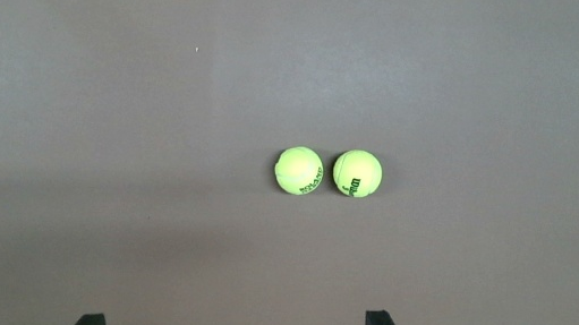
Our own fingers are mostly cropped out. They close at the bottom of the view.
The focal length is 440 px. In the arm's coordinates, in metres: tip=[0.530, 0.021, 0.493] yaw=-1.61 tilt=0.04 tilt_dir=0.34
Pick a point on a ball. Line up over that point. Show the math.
Ball: at (299, 167)
Spot straight below the gripper: (259, 173)
Gap right in the picture ≈ 0.054 m
Gap up in the picture ≈ 0.015 m
Picture right, in the arm's axes = (cos(yaw), sin(yaw)) = (cos(-1.61), sin(-1.61)) = (-0.039, -0.999)
Picture up, in the arm's axes = (-sin(yaw), cos(yaw)) = (0.999, -0.039)
Move = gap right * picture right + gap up * picture up = 0.054 * (-0.039, -0.999) + 0.015 * (0.999, -0.039) = (0.013, -0.055) m
Target = tip + move = (0.530, 0.021) + (0.013, -0.055) = (0.543, -0.034) m
Distance to move = sqrt(0.013^2 + (-0.055)^2) = 0.057 m
Lined up already (within 0.02 m)? 0.057 >= 0.02, so no
